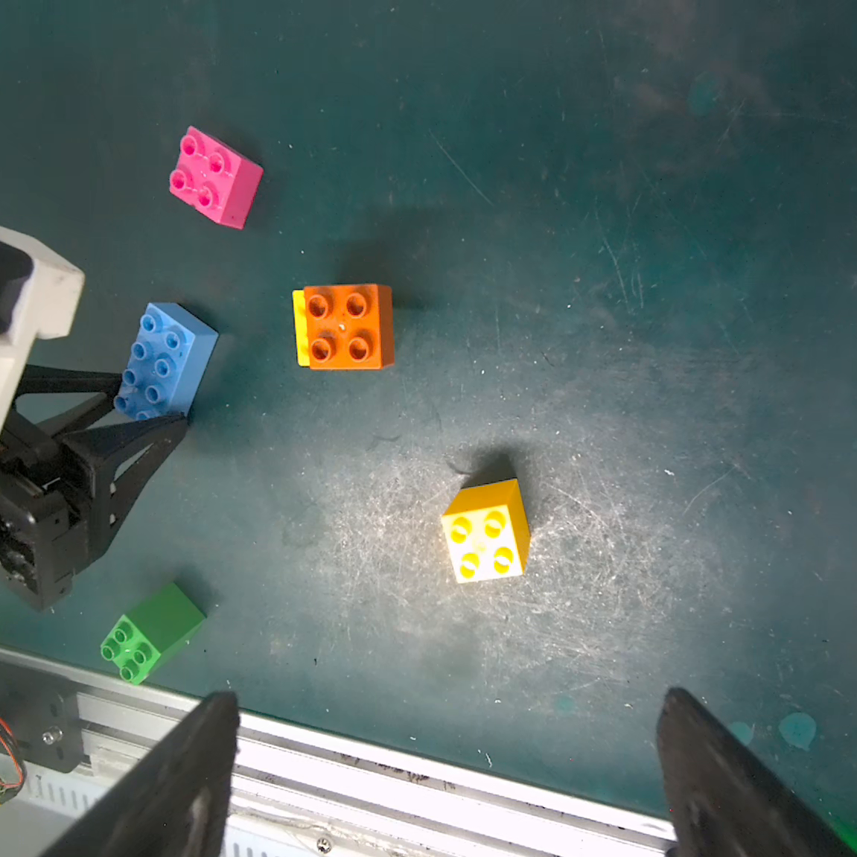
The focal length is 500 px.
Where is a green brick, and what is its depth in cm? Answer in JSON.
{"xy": [162, 622], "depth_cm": 30.8}
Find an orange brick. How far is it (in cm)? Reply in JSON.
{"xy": [345, 321], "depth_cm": 20.4}
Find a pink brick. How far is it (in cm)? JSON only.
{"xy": [211, 178], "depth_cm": 24.8}
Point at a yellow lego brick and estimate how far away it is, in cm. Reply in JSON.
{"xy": [485, 519], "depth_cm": 22.4}
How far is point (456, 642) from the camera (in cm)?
28.6
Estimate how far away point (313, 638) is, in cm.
31.1
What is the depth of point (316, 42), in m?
0.243
